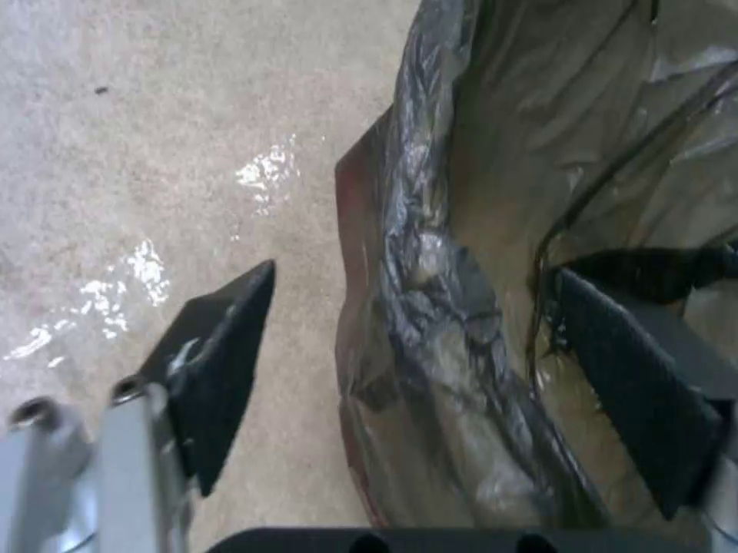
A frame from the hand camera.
Operator: The surface at (158,270) from the surface at (81,389), distance (metres)? Number only.
Robot: 0.079
Operator: Find the distance between the surface at (271,94) and the camera. Give it in metres. Number only.
Robot: 0.378
Operator: Along the viewing direction, how far away is the surface at (183,49) (metres)? Number only.
Robot: 0.367
Operator: What's the distance to the surface at (137,296) from the camera position (metres)? Number only.
Robot: 0.284
Operator: Tell me how far it is between the surface at (137,296) and the surface at (271,94). Give it in metres. Number only.
Robot: 0.193
Operator: Quick sanity check: the surface at (158,270) more than 0.2 metres out from the camera?
Robot: yes
